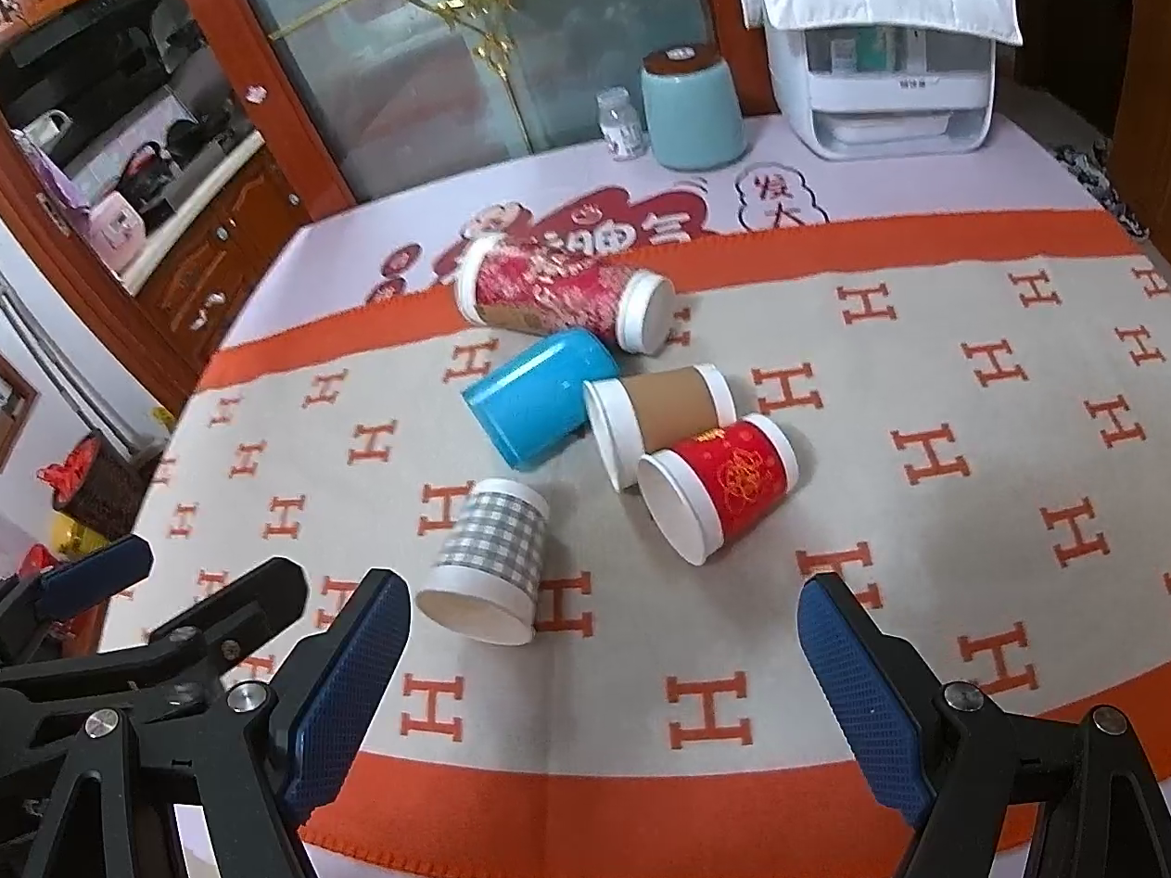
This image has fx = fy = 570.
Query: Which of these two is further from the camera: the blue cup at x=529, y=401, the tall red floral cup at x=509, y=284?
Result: It would be the tall red floral cup.
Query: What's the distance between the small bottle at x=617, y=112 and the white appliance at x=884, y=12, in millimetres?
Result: I'd say 350 mm.
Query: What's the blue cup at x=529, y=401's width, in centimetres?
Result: About 6.7 cm.
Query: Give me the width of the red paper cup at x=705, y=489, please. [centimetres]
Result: The red paper cup at x=705, y=489: about 6.2 cm.
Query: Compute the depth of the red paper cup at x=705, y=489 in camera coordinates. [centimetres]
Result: Its depth is about 30.4 cm.
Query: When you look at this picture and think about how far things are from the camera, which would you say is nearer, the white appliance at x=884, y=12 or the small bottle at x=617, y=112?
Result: Should be the white appliance.
